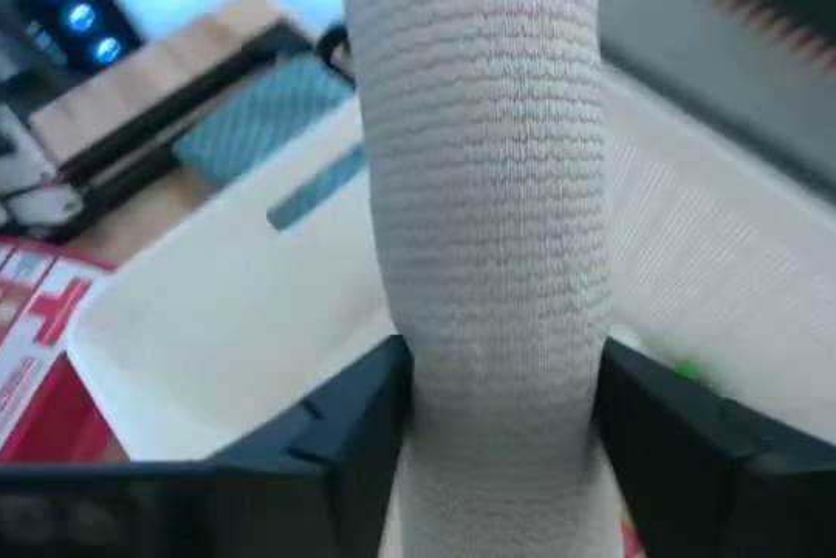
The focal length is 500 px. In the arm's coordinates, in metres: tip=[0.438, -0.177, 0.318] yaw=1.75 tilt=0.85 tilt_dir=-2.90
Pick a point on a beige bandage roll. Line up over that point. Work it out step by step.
Beige bandage roll: pixel (488, 219)
Going straight down, the gripper lands at: (512, 366)
Error right in the picture ≈ -0.004 m
Error up in the picture ≈ 0.015 m
Picture right, in the arm's axes = (cos(yaw), sin(yaw)) = (cos(1.75), sin(1.75)) = (-0.178, 0.984)
Picture up, in the arm's axes = (-sin(yaw), cos(yaw)) = (-0.984, -0.178)
Move = error right × picture right + error up × picture up = -0.004 × (-0.178, 0.984) + 0.015 × (-0.984, -0.178) = (-0.014, -0.007) m
New position = tip + move = (0.438, -0.177) + (-0.014, -0.007) = (0.424, -0.184) m
Distance to move = √((-0.014)² + (-0.007)²) = 0.016 m
Lined up already (within 0.02 m)? 0.016 < 0.02, so yes
